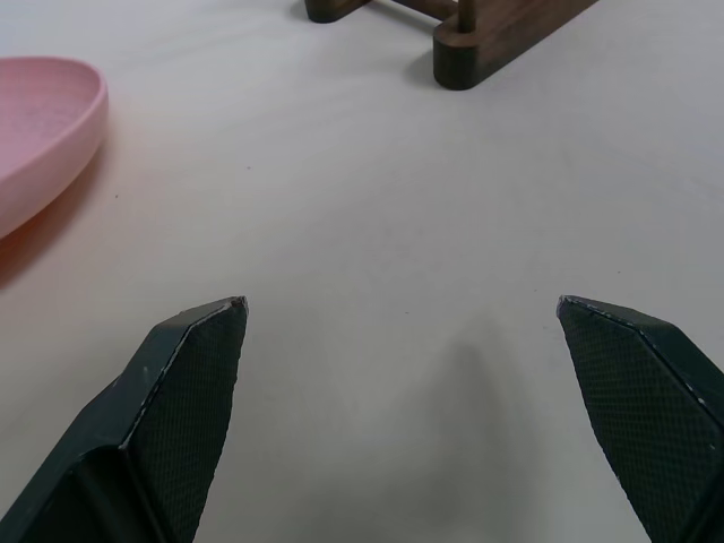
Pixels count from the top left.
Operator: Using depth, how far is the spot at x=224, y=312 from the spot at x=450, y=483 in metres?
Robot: 0.07 m.
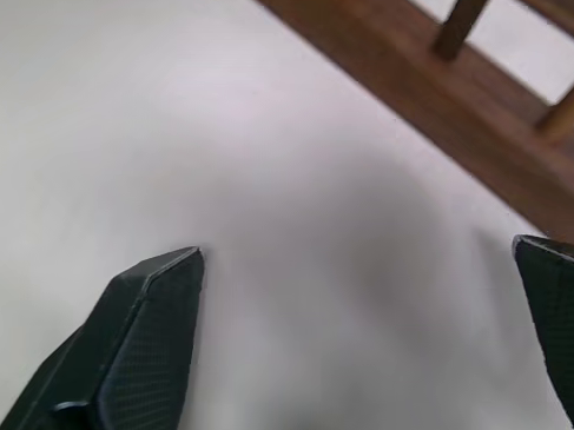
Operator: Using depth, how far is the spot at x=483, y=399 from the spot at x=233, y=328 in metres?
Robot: 0.05 m.
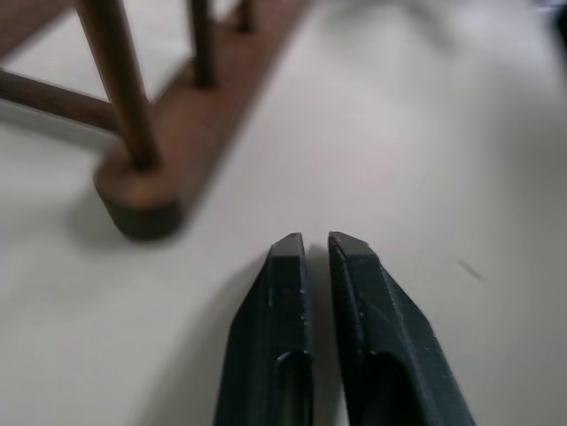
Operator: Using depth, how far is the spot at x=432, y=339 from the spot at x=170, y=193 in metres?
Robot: 0.07 m.
